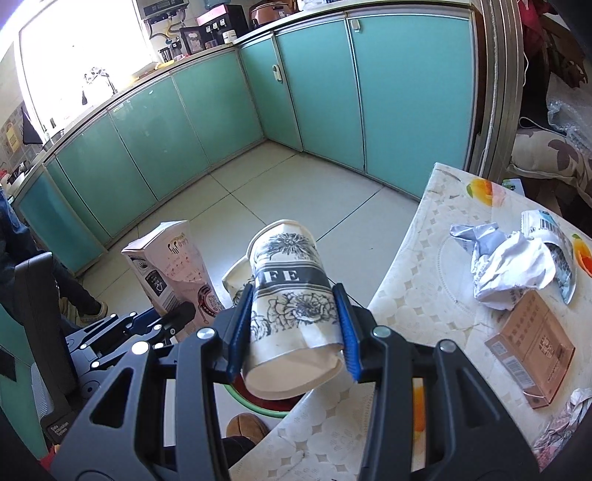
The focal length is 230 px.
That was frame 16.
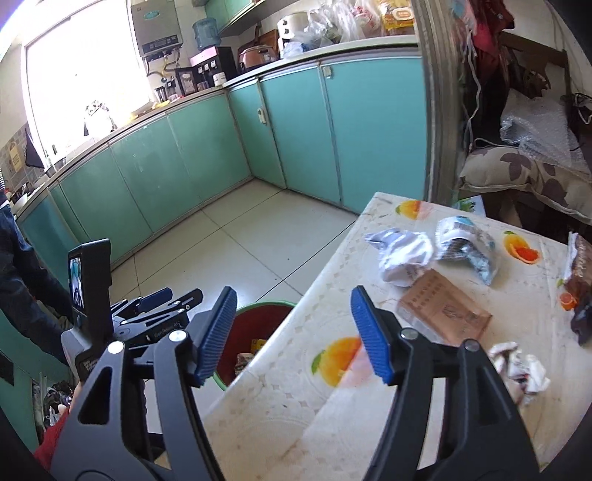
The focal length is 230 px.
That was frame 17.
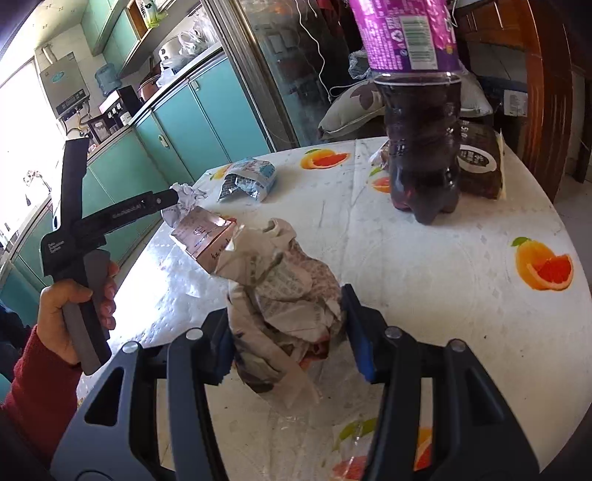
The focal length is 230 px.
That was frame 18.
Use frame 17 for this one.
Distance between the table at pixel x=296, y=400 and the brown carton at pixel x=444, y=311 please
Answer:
distance from the table at pixel x=296, y=400 to the brown carton at pixel x=444, y=311 is roughly 15.1 centimetres
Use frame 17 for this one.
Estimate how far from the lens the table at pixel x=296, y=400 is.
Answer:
The camera is separated from the table at pixel x=296, y=400 by 15.3 centimetres.
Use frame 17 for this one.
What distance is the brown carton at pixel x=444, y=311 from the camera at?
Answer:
Measured from the camera, the brown carton at pixel x=444, y=311 is 16.3 centimetres away.
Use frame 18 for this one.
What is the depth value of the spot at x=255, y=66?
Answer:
The camera depth at the spot at x=255, y=66 is 37.7 centimetres.
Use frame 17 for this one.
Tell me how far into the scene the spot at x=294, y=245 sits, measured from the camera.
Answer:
The distance from the camera to the spot at x=294, y=245 is 100.2 centimetres.
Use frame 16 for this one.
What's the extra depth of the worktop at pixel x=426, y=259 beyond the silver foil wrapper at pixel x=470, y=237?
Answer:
Relative to the silver foil wrapper at pixel x=470, y=237, the worktop at pixel x=426, y=259 is further back by 3.3 centimetres.
